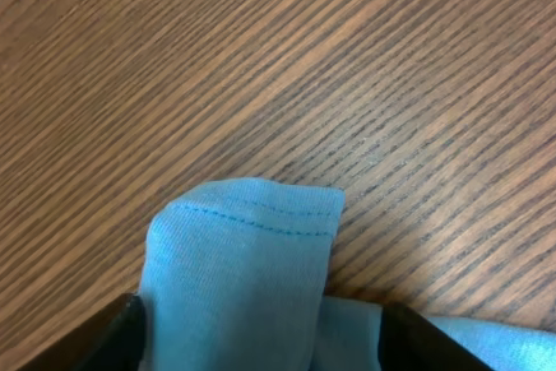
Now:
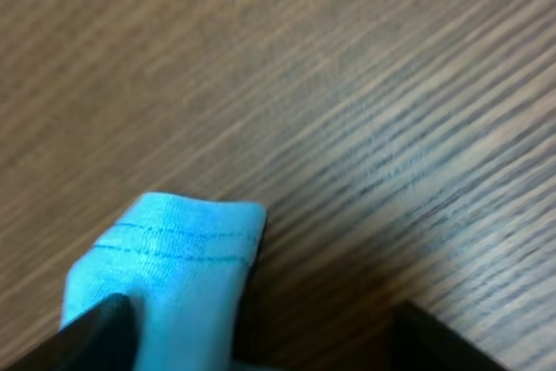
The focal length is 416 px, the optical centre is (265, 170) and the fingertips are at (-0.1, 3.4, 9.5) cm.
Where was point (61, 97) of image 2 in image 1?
[18, 23]
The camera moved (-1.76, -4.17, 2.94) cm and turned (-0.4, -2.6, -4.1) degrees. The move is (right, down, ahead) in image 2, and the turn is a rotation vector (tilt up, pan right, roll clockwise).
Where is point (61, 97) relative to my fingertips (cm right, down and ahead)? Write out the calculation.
Match in image 1: (18, 23)
Lens distortion: small
Corrected for the turn = (18, 23) rotated by (0.4, 2.6, 4.1) degrees = (53, 7)
Parallax in y = 7 - 97 = -90 px
Pixels from centre = 7 - 170 = -163 px
Depth = (focal length * move down - pixels from centre * move ahead) / parallax = (416 * (-4.17) - (-163) * 2.94) / (-90) = (-1734.72 - (-479.22)) / (-90) = -1255.5 / (-90) = 13.9 cm
Right of the camera = (x - centre x) * depth / focal length = (61 - 265) * 13.9 / 416 = -6.8 cm
Down from the camera = (y - centre y) * depth / focal length = (97 - 170) * 13.9 / 416 = -2.4 cm
Offset = (right, down, depth) - fingertips = (-6.8, -2.4, 13.9) - (-0.1, 3.4, 9.5) = (-6.7, -5.8, 4.4) cm
Between the fingers? no
